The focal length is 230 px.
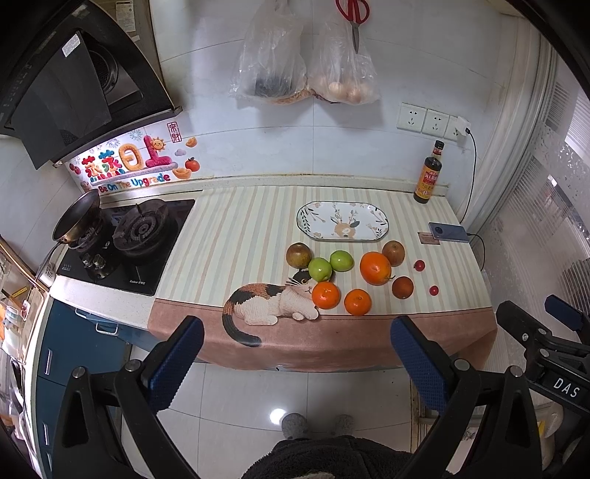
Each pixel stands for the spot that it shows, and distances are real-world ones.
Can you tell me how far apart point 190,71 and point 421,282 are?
891 mm

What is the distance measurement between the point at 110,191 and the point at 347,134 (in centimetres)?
109.9

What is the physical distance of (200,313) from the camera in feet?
1.684

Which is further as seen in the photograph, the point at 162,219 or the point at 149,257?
the point at 162,219

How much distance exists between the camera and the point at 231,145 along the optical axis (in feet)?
2.227

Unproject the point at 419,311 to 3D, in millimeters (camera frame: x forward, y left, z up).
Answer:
(494, -307, -154)

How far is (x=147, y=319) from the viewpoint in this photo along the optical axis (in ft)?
1.628

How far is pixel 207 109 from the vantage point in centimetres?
56.5

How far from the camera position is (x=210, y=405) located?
0.974m

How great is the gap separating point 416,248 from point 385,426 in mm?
998

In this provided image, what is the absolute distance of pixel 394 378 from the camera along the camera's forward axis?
41.15 inches

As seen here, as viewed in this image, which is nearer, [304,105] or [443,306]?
[443,306]

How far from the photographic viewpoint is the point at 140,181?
30.79 inches

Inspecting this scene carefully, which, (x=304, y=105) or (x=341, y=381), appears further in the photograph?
(x=341, y=381)

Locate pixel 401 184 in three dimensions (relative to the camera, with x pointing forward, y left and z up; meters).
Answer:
(0.753, -0.386, 0.245)

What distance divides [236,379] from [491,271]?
1.305m

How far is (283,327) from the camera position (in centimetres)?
49.4

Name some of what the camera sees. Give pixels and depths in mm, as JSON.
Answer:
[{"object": "stove", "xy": [125, 243], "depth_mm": 625}, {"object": "oval plate", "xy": [342, 220], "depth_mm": 677}, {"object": "striped mat", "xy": [236, 228], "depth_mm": 679}]
